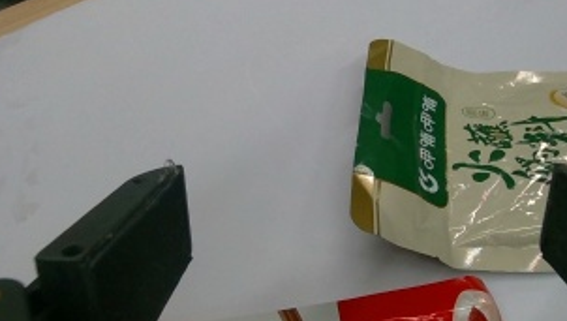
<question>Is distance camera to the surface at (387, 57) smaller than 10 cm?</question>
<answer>No.</answer>
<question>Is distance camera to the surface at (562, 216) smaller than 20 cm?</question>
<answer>Yes.</answer>
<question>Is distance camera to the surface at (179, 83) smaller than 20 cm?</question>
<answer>No.</answer>
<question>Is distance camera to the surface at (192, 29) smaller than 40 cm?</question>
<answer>Yes.</answer>
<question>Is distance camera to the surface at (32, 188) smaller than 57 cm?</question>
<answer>Yes.</answer>
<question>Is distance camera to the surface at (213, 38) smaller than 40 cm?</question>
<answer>Yes.</answer>
